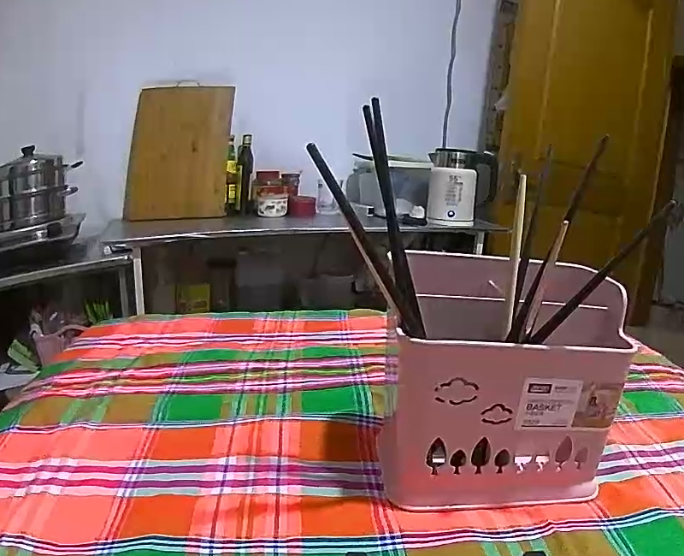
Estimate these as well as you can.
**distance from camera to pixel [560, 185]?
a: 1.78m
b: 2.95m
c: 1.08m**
a: 1.78m

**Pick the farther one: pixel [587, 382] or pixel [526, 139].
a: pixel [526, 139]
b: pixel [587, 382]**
a: pixel [526, 139]

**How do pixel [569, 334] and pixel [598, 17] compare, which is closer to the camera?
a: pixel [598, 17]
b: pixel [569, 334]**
b: pixel [569, 334]

